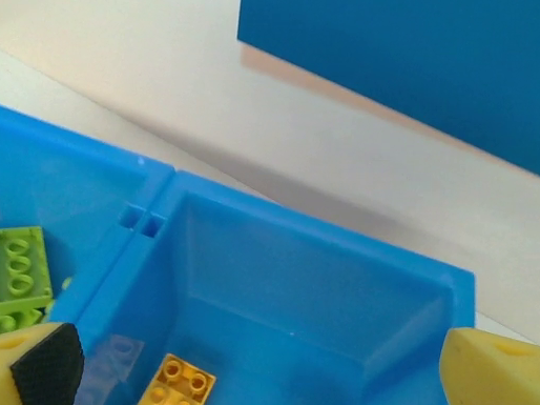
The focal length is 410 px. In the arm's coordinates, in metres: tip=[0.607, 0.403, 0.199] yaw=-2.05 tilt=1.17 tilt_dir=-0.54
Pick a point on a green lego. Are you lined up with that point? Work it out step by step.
Green lego: at (20, 286)
Spot straight below the gripper: below the image
Gap right in the image ≈ -0.127 m
Gap up in the image ≈ 0.085 m
Image right, in the arm's axes = (cos(yaw), sin(yaw)) = (cos(-2.05), sin(-2.05)) = (-0.461, -0.887)
Image up, in the arm's axes = (-sin(yaw), cos(yaw)) = (0.887, -0.461)
Move = gap right * image right + gap up * image up = -0.127 * (-0.461, -0.887) + 0.085 * (0.887, -0.461) = (0.134, 0.073) m
Goal = tip + move = (0.607, 0.403) + (0.134, 0.073) = (0.741, 0.476) m
Distance to move = sqrt(0.134^2 + 0.073^2) = 0.153 m
Lined up (within 0.02 m)? 0.153 >= 0.02, so no
